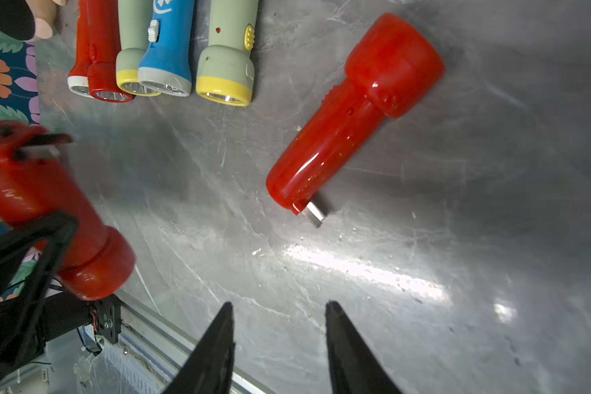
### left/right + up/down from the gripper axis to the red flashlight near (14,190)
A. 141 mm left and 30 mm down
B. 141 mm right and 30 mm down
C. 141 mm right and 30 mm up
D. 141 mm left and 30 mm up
D

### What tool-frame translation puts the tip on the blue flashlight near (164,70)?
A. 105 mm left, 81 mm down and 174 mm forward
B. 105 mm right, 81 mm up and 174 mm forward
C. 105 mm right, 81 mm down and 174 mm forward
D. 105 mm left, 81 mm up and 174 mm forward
D

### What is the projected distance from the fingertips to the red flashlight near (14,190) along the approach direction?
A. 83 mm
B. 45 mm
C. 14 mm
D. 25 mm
B

